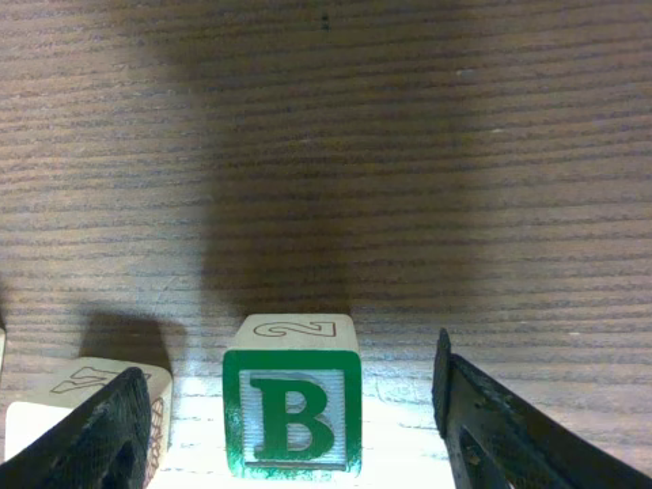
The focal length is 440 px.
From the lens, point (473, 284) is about 0.12m away.
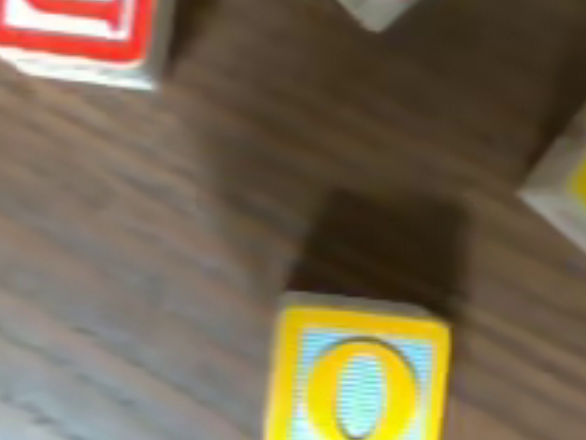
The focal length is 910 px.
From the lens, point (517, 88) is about 0.19m away.
